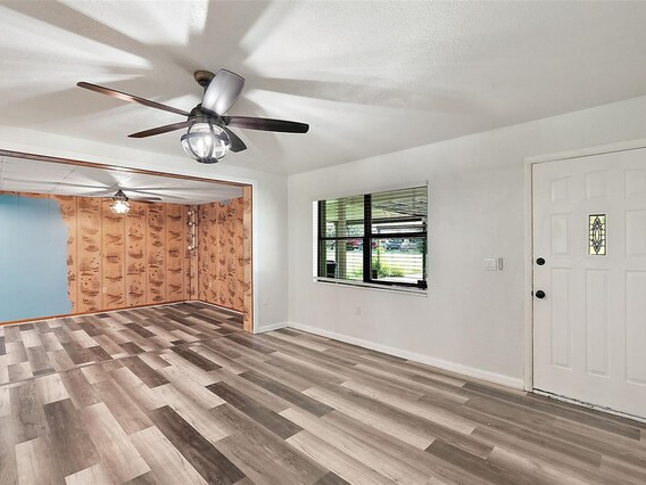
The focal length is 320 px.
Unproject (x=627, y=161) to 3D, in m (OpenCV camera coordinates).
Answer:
(2.52, -0.67, 2.55)

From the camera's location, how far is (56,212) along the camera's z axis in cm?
657

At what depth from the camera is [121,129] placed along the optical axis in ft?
11.0

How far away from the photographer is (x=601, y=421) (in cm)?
247

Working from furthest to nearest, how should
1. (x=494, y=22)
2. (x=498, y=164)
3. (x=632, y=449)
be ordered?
(x=498, y=164), (x=632, y=449), (x=494, y=22)

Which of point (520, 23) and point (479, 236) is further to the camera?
point (479, 236)

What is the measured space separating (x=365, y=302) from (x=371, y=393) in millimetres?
1531

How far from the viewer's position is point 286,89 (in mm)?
2445

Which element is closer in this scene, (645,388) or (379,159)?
(645,388)

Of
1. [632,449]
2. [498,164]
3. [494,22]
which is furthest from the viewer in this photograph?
[498,164]

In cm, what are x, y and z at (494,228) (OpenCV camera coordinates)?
(179, -15, 326)

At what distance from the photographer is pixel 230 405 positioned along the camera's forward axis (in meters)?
2.84

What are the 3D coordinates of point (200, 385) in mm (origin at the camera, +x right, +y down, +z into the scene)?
(-1226, 1436, 3270)

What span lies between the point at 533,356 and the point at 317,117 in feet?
10.1

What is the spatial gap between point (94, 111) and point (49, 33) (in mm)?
1153

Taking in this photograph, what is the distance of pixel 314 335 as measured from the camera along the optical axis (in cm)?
503

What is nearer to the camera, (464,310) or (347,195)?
(464,310)

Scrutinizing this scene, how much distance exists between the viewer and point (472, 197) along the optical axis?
3.40m

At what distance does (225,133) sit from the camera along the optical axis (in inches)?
90.7

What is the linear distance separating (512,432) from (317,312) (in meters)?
3.15

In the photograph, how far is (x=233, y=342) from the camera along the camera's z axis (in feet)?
15.5

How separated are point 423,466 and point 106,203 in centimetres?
769

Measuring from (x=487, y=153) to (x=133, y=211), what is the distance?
742 cm
